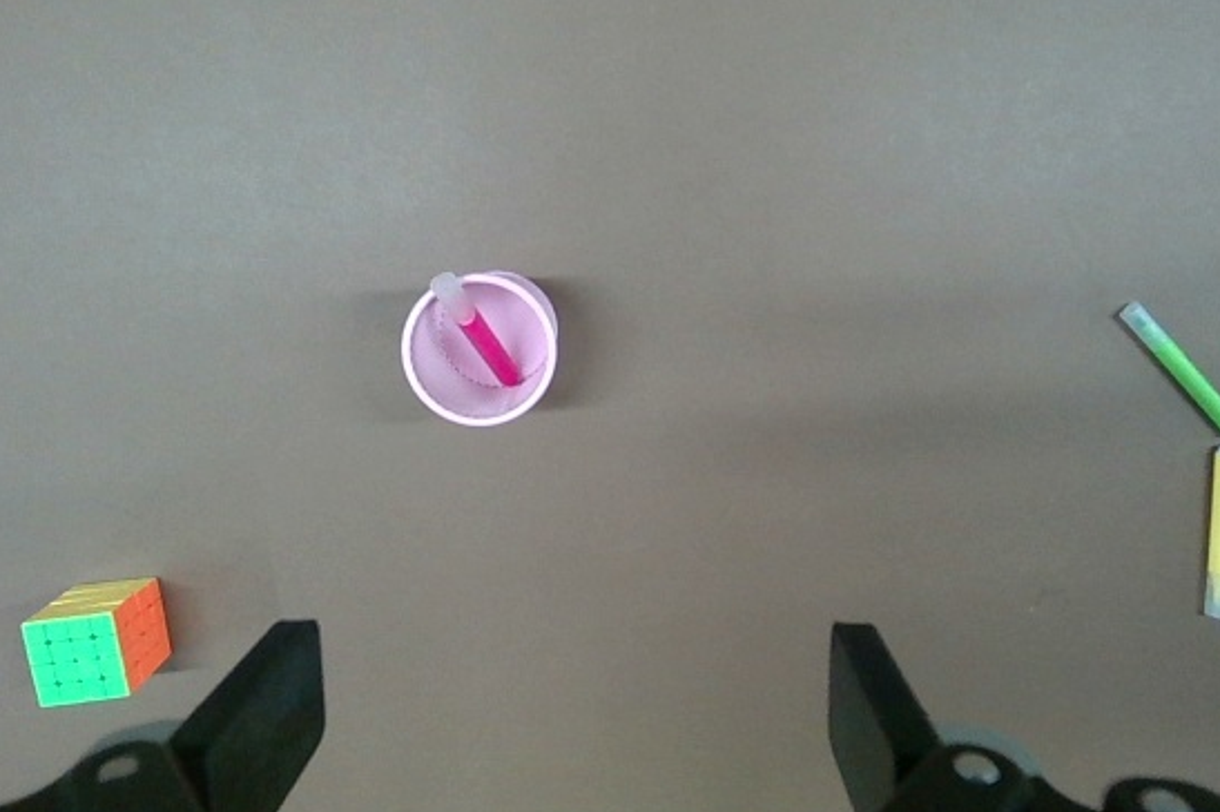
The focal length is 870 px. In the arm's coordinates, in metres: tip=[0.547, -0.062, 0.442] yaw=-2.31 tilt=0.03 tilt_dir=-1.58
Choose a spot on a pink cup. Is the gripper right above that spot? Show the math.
Pink cup: pixel (449, 373)
Where the gripper would land: (604, 394)
Gap right in the image ~ -0.102 m
Gap up in the image ~ 0.020 m
Image right, in the arm's axes = (cos(yaw), sin(yaw)) = (cos(-2.31), sin(-2.31)) = (-0.674, -0.739)
Image up, in the arm's axes = (-sin(yaw), cos(yaw)) = (0.739, -0.674)
Move = gap right * image right + gap up * image up = -0.102 * (-0.674, -0.739) + 0.020 * (0.739, -0.674) = (0.084, 0.062) m
Target = tip + move = (0.547, -0.062) + (0.084, 0.062) = (0.631, 0.000) m
Length of the move = sqrt(0.084**2 + 0.062**2) = 0.104 m
Lined up (within 0.02 m)? 0.104 >= 0.02, so no
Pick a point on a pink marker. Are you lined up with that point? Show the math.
Pink marker: pixel (449, 288)
Where the gripper would land: (604, 394)
Gap right in the image ~ -0.084 m
Gap up in the image ~ 0.075 m
Image right, in the arm's axes = (cos(yaw), sin(yaw)) = (cos(-2.31), sin(-2.31)) = (-0.674, -0.739)
Image up, in the arm's axes = (-sin(yaw), cos(yaw)) = (0.739, -0.674)
Move = gap right * image right + gap up * image up = -0.084 * (-0.674, -0.739) + 0.075 * (0.739, -0.674) = (0.112, 0.012) m
Target = tip + move = (0.547, -0.062) + (0.112, 0.012) = (0.659, -0.050) m
Length of the move = sqrt(0.112**2 + 0.012**2) = 0.113 m
Lined up (within 0.02 m)? 0.113 >= 0.02, so no
